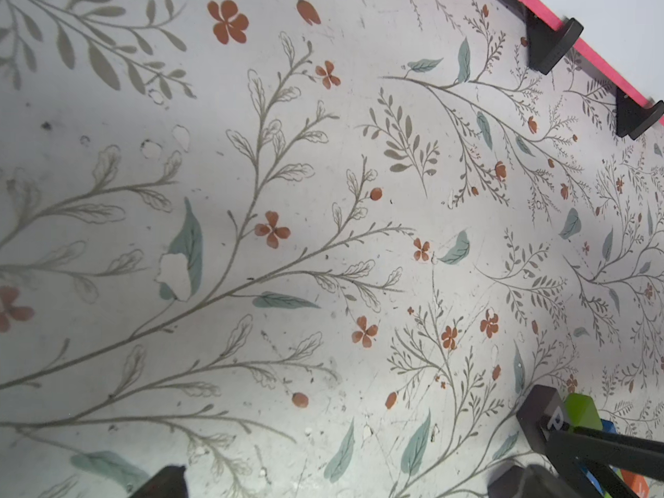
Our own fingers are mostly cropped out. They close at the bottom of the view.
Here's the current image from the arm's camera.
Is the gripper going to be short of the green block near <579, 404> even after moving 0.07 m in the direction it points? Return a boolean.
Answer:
True
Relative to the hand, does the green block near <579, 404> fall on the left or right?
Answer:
Right.
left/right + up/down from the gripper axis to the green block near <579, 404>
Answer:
Right by 0.155 m and down by 0.101 m.
